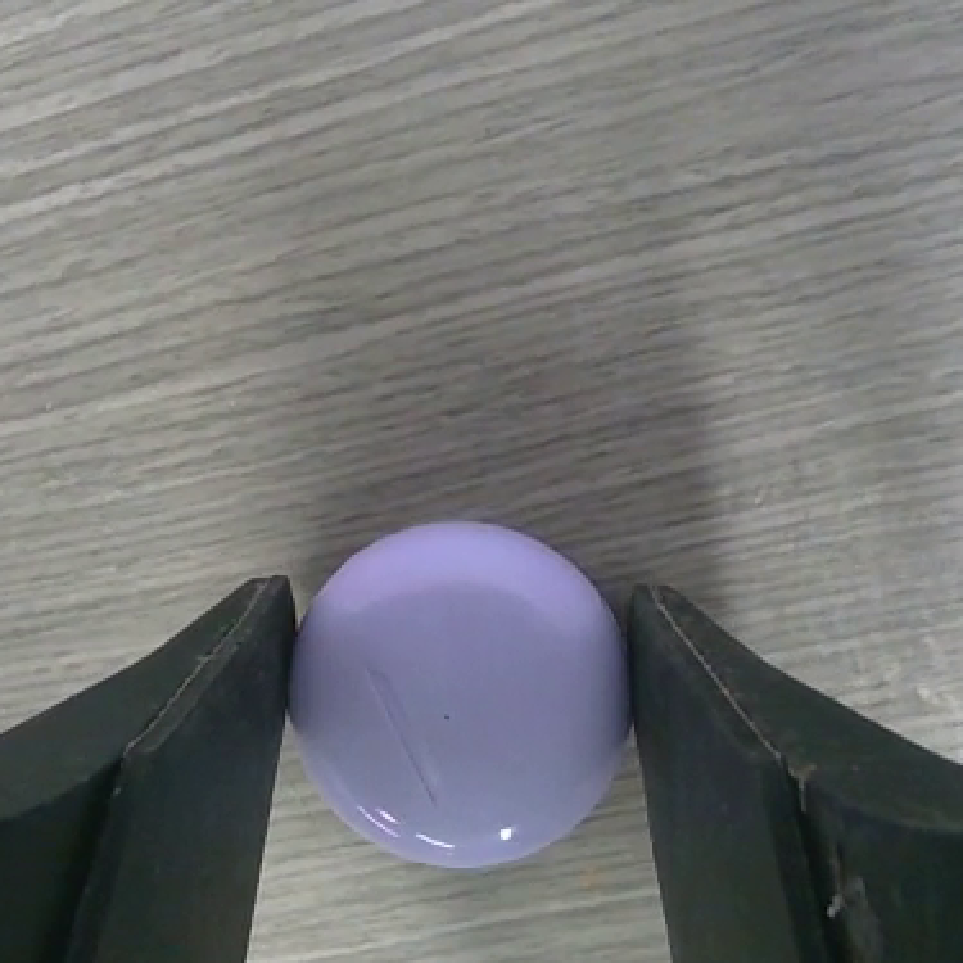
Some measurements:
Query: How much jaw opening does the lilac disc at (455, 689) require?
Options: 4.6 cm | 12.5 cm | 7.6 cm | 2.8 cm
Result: 4.6 cm
